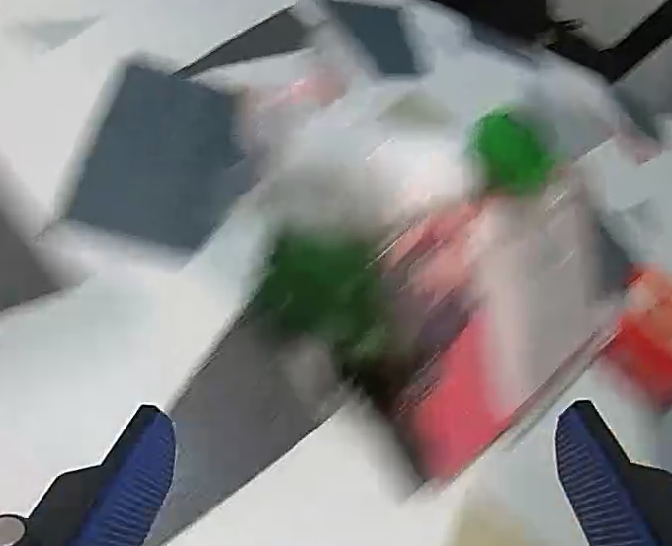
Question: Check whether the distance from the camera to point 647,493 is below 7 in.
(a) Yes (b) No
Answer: (a)

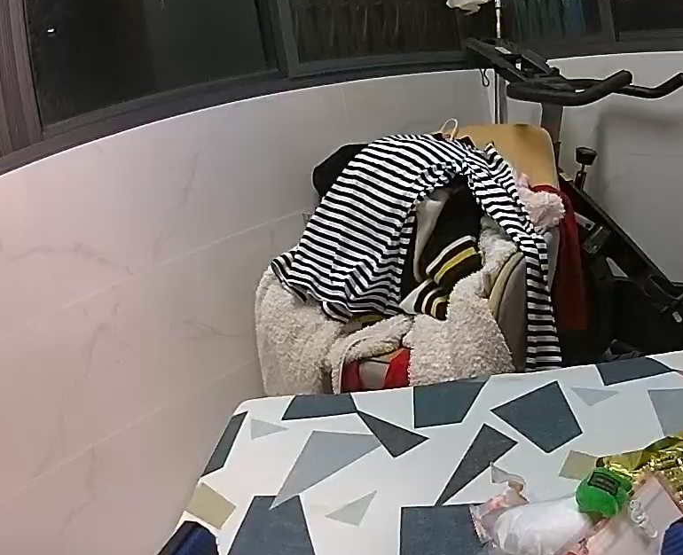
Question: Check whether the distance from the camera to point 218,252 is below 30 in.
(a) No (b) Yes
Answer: (a)

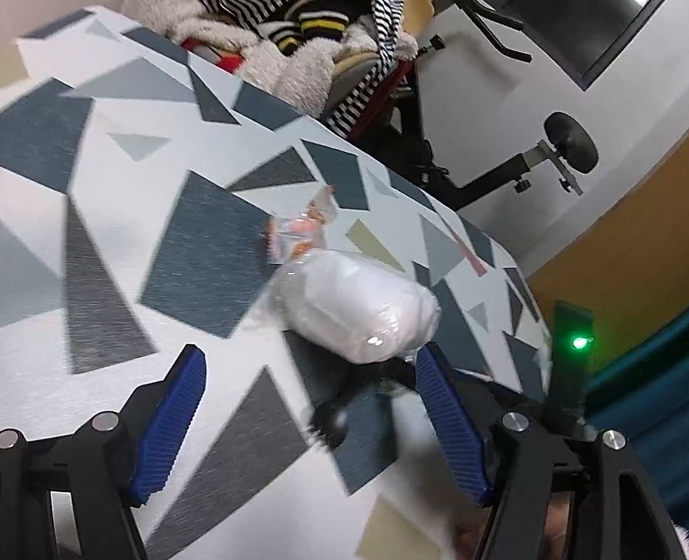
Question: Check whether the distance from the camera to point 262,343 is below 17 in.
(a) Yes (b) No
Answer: (a)

